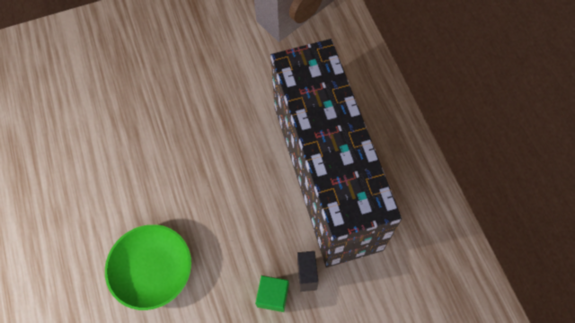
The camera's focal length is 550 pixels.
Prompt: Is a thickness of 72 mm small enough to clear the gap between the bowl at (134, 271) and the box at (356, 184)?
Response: Yes

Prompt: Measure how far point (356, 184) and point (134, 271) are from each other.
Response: About 295 mm

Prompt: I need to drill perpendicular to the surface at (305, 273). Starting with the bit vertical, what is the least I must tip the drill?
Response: About 0°

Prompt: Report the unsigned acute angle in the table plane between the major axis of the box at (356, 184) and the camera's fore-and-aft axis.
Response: About 14°

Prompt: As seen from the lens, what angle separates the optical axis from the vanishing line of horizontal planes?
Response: About 67°

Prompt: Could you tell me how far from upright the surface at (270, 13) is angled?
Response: About 0°

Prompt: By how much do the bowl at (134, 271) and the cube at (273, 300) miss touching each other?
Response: About 83 mm

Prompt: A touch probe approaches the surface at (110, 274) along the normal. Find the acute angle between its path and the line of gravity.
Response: About 53°

